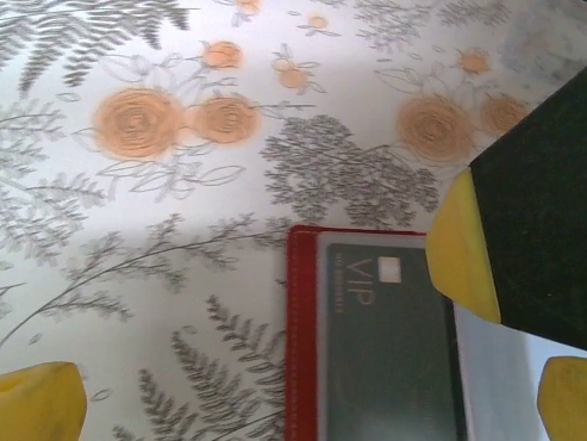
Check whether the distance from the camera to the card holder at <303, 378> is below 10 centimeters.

No.

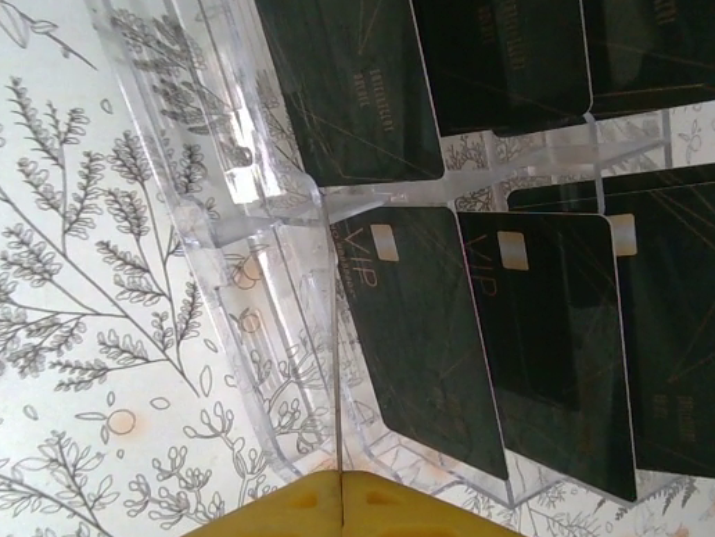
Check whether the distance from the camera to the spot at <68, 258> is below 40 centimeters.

Yes.

